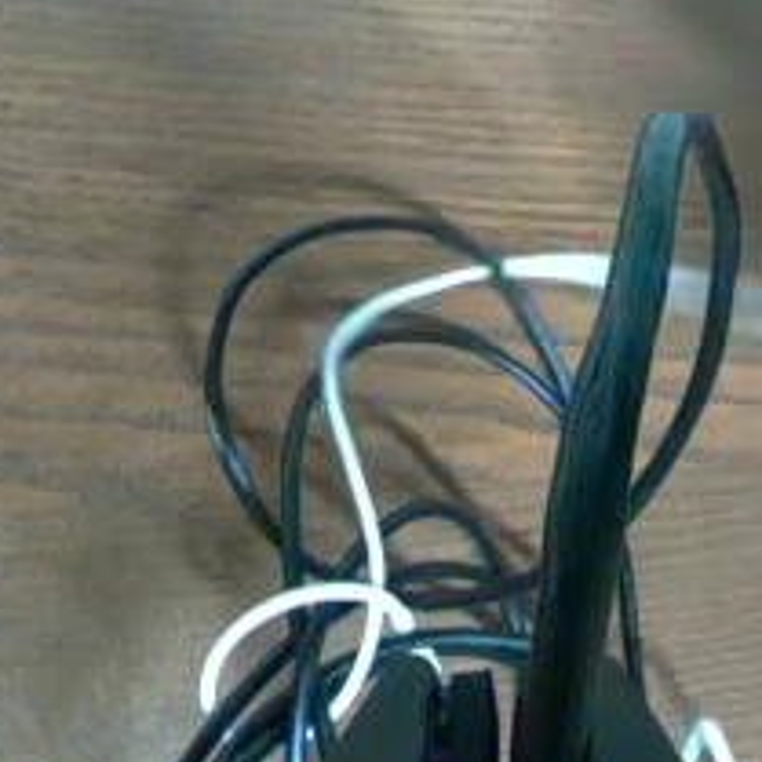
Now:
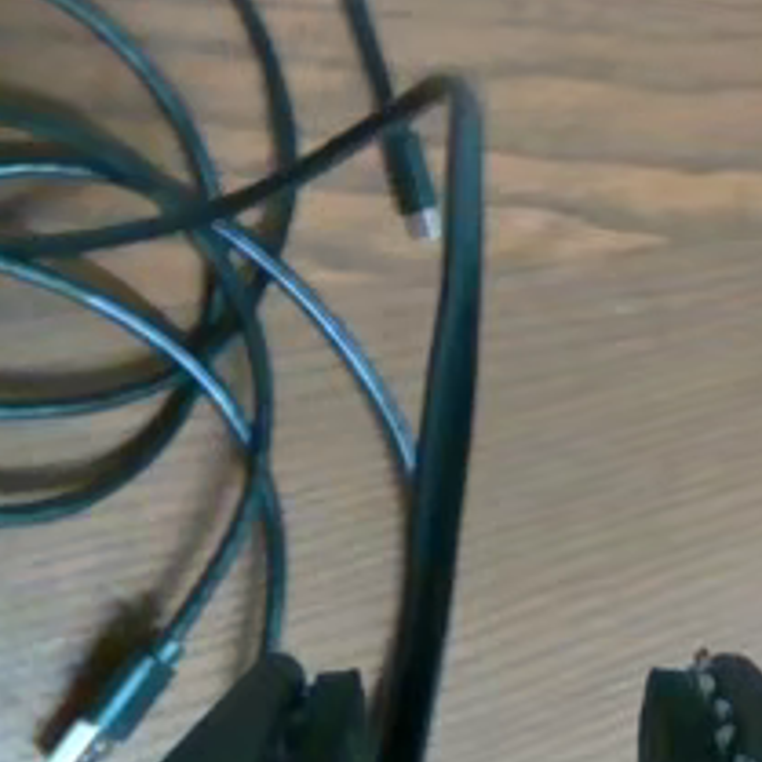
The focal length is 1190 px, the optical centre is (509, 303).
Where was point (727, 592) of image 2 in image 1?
out of view
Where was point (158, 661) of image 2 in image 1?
hidden
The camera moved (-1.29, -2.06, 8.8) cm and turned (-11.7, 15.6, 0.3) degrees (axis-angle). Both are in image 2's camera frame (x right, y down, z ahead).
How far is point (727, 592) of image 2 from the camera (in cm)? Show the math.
Same point in image 1: out of view, so can't triangulate
Depth ~ 35.2 cm
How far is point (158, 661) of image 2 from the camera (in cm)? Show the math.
Same point in image 1: hidden, so can't triangulate
Depth ~ 24.7 cm
